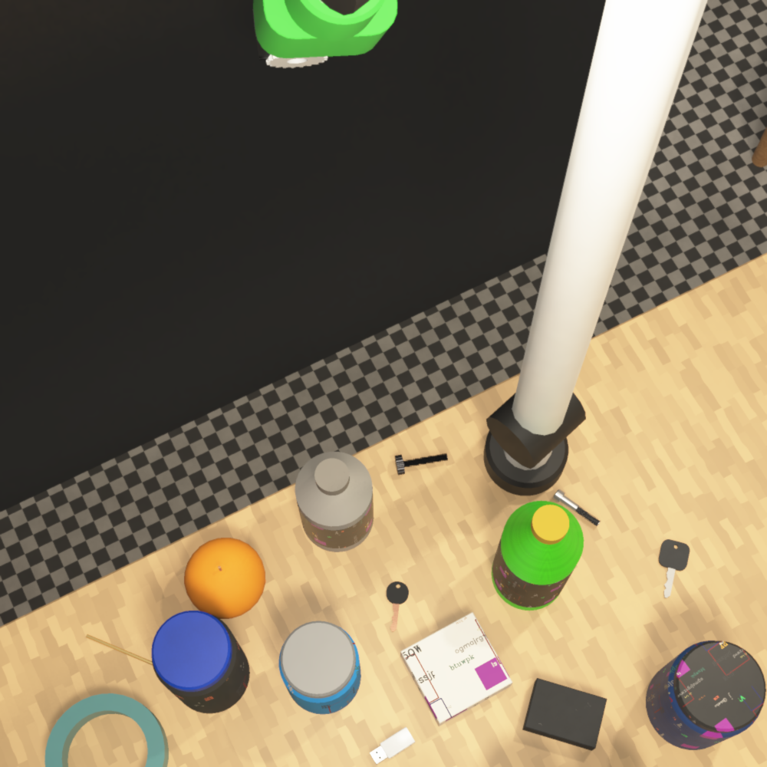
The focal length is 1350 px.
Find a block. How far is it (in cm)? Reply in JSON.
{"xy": [564, 714], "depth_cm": 120.3}
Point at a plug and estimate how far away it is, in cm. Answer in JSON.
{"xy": [393, 745], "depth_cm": 121.0}
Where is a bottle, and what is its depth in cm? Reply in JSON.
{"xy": [536, 554], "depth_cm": 111.9}
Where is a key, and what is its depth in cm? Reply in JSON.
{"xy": [673, 561], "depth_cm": 127.4}
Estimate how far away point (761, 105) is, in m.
2.21
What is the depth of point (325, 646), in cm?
114.3
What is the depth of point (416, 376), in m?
2.04
